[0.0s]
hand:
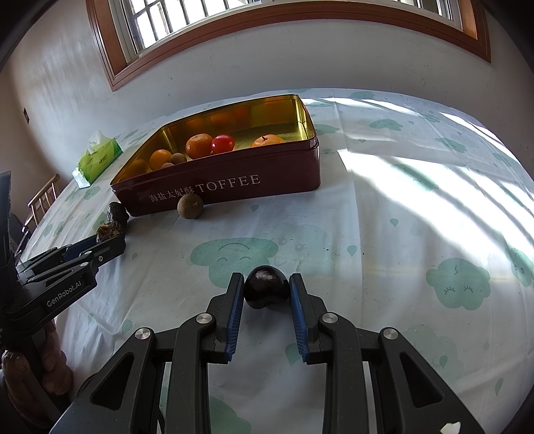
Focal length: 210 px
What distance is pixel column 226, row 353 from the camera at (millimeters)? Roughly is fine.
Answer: ~65 millimeters
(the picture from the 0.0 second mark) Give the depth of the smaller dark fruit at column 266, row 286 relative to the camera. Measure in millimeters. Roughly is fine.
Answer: ~111 millimeters
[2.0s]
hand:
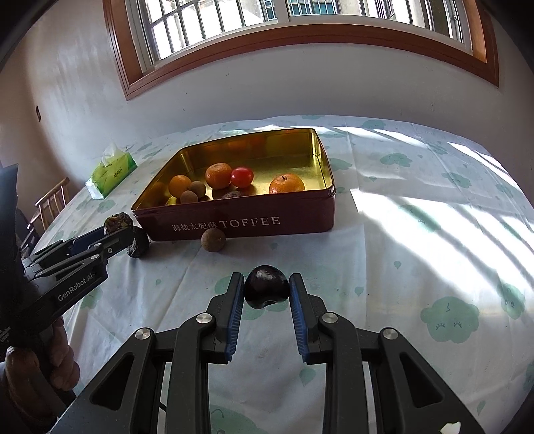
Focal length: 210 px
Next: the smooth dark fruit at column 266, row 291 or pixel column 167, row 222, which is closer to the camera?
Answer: the smooth dark fruit at column 266, row 291
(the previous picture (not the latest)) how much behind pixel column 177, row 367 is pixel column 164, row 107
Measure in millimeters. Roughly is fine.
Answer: ~625 millimeters
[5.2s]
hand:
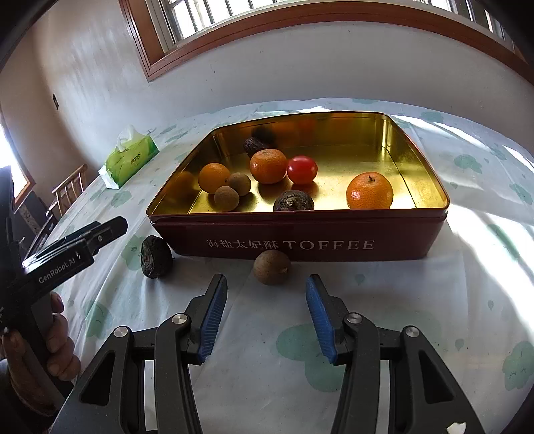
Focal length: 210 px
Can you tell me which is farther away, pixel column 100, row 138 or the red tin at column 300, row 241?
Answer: pixel column 100, row 138
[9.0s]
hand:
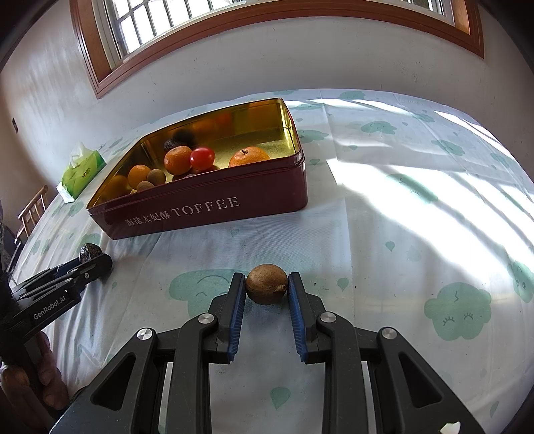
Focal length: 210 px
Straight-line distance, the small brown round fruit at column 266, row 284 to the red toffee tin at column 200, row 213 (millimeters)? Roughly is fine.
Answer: ~92 millimeters
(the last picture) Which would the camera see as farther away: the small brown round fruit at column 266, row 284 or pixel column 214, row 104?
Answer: pixel column 214, row 104
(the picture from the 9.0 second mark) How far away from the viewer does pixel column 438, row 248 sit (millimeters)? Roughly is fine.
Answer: ~117 millimeters
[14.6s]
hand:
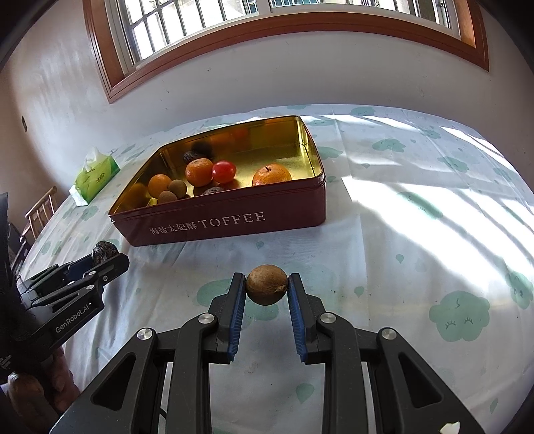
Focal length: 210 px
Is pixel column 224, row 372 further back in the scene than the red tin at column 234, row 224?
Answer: no
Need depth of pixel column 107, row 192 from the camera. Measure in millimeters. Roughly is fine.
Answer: ~354 millimeters
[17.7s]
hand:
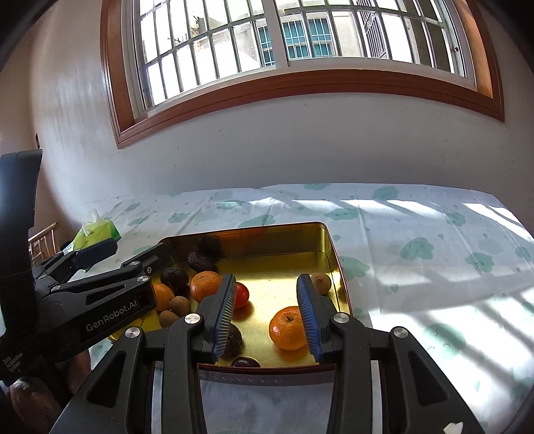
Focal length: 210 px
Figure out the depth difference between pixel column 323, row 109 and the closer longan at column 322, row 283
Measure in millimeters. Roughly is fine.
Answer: ~258 millimeters
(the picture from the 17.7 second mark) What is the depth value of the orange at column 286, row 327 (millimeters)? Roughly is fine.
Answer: ~156 millimeters
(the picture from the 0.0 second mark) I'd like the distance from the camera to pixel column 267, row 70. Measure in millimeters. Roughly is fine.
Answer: ~508 millimeters
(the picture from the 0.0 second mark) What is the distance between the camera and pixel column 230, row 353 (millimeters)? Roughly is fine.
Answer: ~68 millimeters
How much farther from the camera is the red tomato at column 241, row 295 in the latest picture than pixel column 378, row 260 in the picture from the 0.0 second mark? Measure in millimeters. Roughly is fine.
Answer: 82 millimeters
